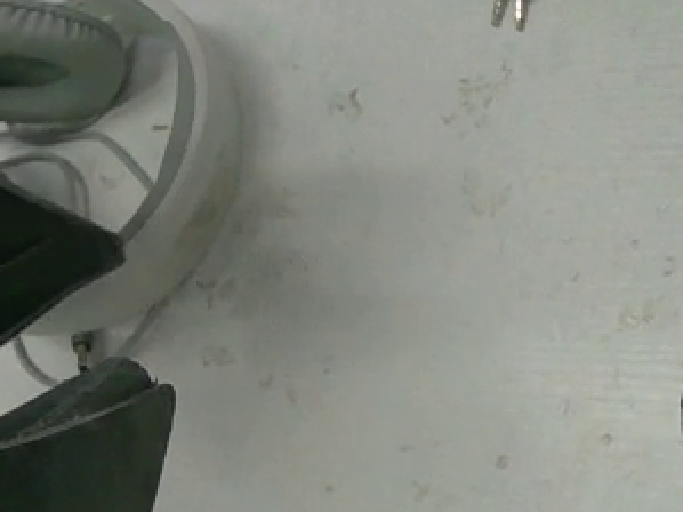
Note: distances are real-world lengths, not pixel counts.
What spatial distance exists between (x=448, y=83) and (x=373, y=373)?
0.440ft

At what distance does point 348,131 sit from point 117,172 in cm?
15.1

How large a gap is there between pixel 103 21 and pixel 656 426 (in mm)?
350

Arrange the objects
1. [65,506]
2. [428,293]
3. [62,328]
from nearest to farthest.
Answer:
[65,506] < [428,293] < [62,328]

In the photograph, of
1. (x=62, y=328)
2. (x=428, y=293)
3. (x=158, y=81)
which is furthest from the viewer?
(x=158, y=81)

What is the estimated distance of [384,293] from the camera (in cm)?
43.4

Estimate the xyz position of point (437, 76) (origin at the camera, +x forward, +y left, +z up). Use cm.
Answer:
(45.0, -4.5, 8.2)

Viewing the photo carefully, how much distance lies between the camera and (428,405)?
1.334ft

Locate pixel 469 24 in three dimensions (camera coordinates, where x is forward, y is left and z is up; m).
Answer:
(0.448, -0.059, 0.105)

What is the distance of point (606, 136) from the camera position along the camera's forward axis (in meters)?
0.393

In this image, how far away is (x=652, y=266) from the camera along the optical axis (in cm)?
36.8

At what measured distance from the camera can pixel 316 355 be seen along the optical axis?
0.447m

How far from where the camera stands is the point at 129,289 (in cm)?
49.4

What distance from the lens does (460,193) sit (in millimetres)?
426

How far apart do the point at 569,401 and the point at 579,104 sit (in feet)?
0.404

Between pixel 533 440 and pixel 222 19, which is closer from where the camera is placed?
pixel 533 440

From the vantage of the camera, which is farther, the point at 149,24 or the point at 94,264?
the point at 149,24

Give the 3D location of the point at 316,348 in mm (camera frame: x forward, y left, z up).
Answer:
(448, 10, -41)

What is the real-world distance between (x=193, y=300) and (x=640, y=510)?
24.6 centimetres

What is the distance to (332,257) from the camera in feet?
1.497

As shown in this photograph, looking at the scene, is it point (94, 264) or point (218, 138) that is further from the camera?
point (218, 138)

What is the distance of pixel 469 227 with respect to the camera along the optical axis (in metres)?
0.419

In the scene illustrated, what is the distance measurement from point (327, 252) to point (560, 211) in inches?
4.51
